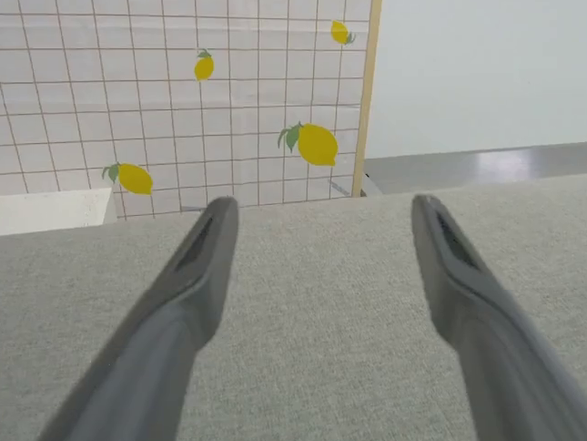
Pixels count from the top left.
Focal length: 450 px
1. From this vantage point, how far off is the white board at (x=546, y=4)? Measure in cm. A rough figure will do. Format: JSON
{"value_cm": 100}
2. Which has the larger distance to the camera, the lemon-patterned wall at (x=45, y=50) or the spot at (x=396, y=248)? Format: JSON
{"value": "lemon-patterned wall at (x=45, y=50)"}
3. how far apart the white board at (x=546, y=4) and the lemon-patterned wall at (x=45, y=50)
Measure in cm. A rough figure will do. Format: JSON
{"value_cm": 106}
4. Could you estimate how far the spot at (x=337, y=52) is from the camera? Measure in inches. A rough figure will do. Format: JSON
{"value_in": 30}
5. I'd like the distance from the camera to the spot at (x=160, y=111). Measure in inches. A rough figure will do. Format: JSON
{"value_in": 30}
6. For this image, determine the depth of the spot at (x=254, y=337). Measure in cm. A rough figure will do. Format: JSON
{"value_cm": 22}
